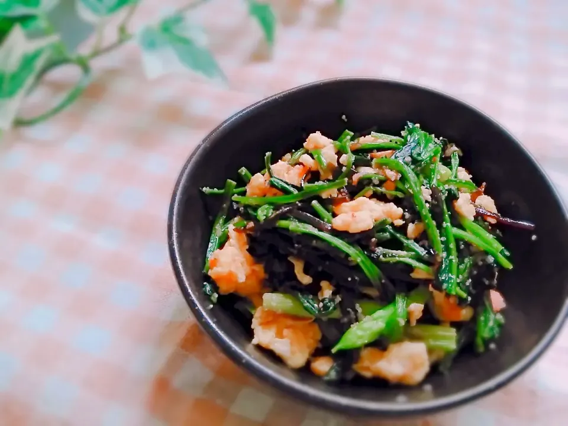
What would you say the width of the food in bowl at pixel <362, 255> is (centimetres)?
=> That'd be about 9.0 cm.
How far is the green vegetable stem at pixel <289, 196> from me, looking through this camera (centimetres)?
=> That's 24.5 cm.
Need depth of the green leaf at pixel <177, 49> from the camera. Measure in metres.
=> 0.341 m from the camera.
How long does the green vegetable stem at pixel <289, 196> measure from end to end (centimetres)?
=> About 3.5 cm, I think.
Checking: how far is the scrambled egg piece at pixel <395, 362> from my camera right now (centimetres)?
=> Roughly 22.4 cm from the viewpoint.
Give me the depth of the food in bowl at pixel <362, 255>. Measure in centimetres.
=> That's 23.4 cm.
